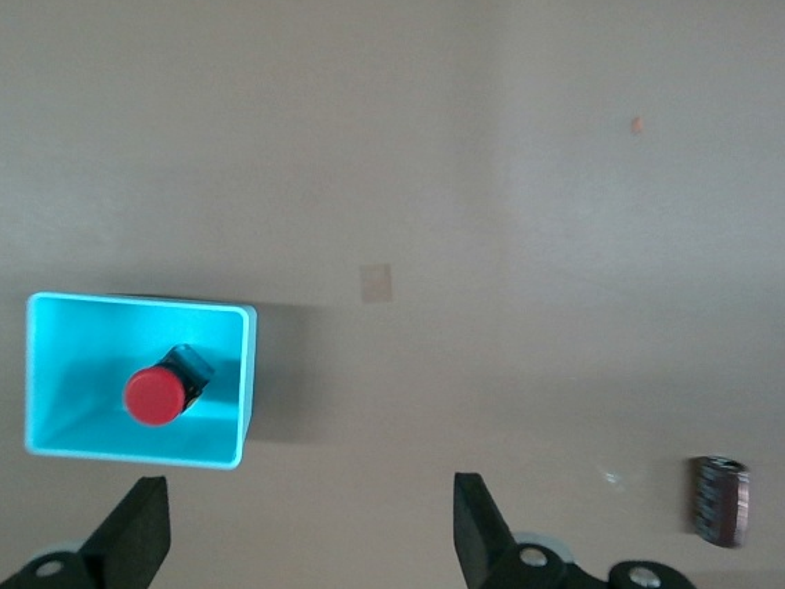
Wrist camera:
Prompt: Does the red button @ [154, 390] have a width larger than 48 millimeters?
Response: No

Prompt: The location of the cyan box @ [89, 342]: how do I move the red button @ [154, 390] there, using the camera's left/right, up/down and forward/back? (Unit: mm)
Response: 72 left, 24 up and 65 forward

